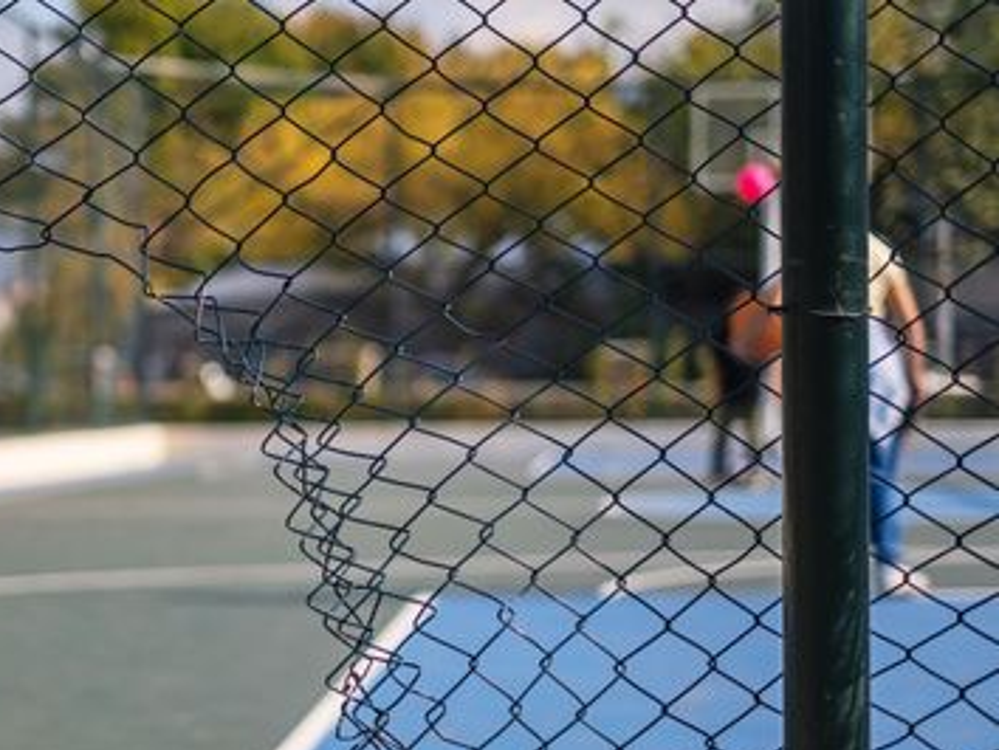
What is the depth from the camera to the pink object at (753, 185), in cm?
1071.9
